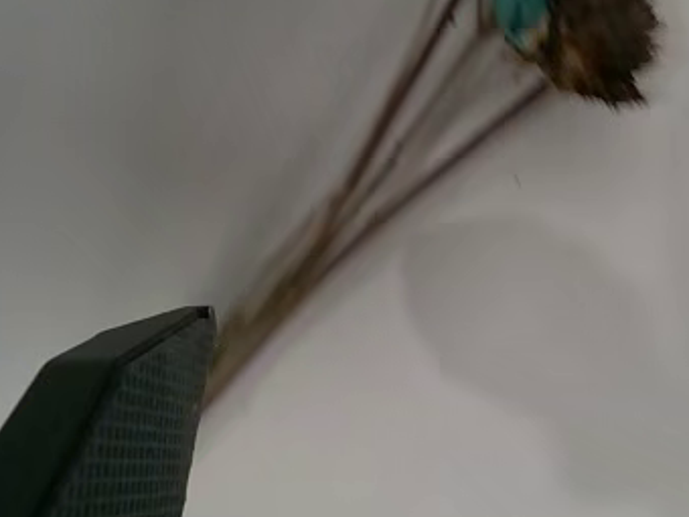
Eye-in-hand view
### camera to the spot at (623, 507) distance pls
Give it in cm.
17.0 centimeters.

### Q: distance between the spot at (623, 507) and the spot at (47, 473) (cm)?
13.9 centimeters.

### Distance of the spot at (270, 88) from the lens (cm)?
17.0 centimeters.

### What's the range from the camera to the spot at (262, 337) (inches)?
6.7 inches.

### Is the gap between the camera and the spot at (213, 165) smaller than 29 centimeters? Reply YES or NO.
YES.

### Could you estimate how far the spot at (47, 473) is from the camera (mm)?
66 millimeters.

